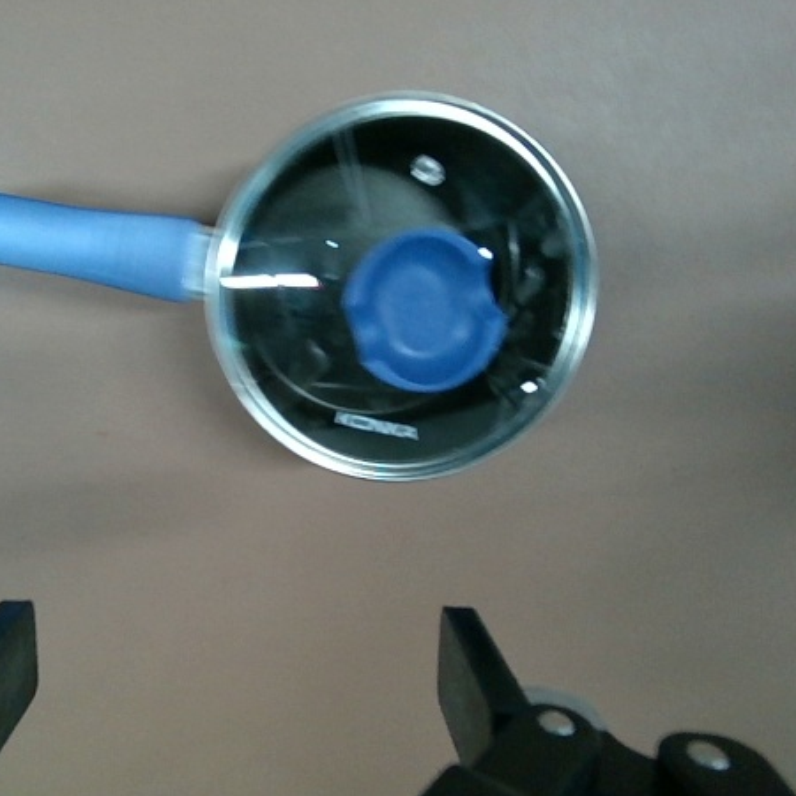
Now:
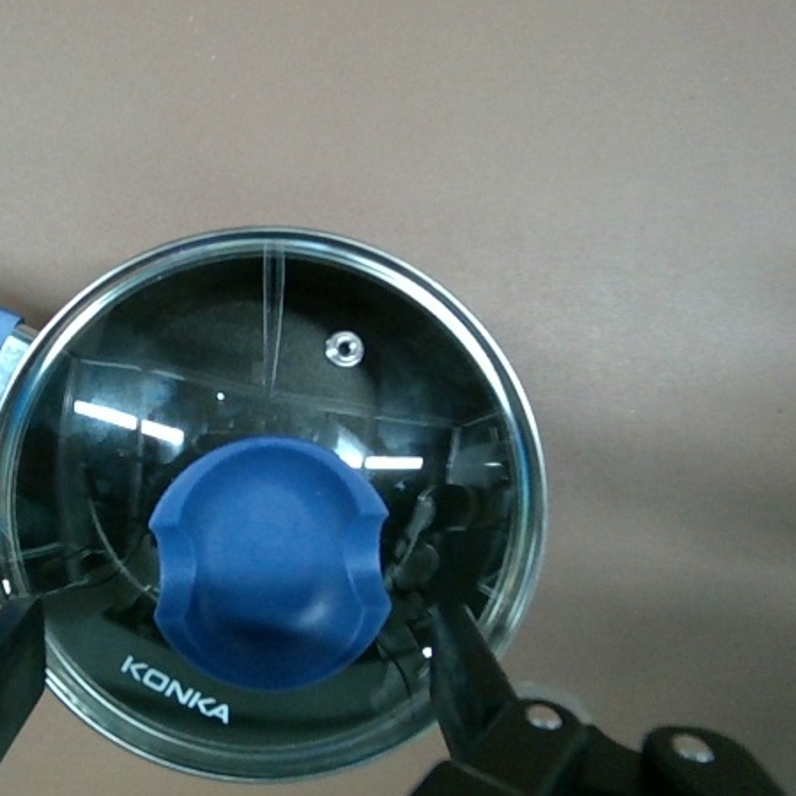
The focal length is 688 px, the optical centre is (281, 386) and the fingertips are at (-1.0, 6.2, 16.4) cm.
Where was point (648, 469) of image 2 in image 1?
[670, 206]
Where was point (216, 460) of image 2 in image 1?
[374, 259]
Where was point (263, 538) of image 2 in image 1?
[415, 298]
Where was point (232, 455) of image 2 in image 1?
[382, 254]
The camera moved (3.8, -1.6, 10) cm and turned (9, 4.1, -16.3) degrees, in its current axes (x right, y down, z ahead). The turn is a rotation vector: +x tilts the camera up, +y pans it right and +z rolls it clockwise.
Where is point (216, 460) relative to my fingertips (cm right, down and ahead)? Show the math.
Same point in image 1: (374, 259)
Lens distortion: small
Without the rotation = (374, 259) rotated by (-9, -4.1, 16.3) degrees = (340, 391)
Disparity in x = 340 − 216 = 124 px
Pixels from centre = 340 − 281 = 59 px
Depth = (focal length × move right − pixels from centre × move ahead) / disparity = (688 × 3.8 − 59 × 10) / 124 = (2614.4 − 590) / 124 = 2024.4 / 124 = 16.3 cm
Right of the camera = (x − centre x) × depth / focal length = (216 − 281) × 16.3 / 688 = -1.5 cm
Down from the camera = (y − centre y) × depth / focal length = (460 − 386) × 16.3 / 688 = 1.8 cm
From the fingertips = (right, down, depth) − fingertips = (-1.5, 1.8, 16.3) − (-1.0, 6.2, 16.4) = (-0.5, -4.4, -0.1) cm
If I closed now, would that point be between the fingertips? no
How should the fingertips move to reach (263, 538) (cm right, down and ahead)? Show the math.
Same point in image 1: (415, 298)
Lens distortion: small
Without the rotation = (415, 298) rotated by (-9, -4.1, 16.3) degrees = (368, 439)
Disparity in x = 368 − 263 = 105 px
Pixels from centre = 368 − 281 = 87 px
Depth = (focal length × move right − pixels from centre × move ahead) / disparity = (688 × 3.8 − 87 × 10) / 105 = (2614.4 − 870) / 105 = 1744.4 / 105 = 16.6 cm
Right of the camera = (x − centre x) × depth / focal length = (263 − 281) × 16.6 / 688 = -0.4 cm
Down from the camera = (y − centre y) × depth / focal length = (538 − 386) × 16.6 / 688 = 3.7 cm
From the fingertips = (right, down, depth) − fingertips = (-0.4, 3.7, 16.6) − (-1.0, 6.2, 16.4) = (0.6, -2.5, 0.2) cm
If I closed now, would that point be between the fingertips? no
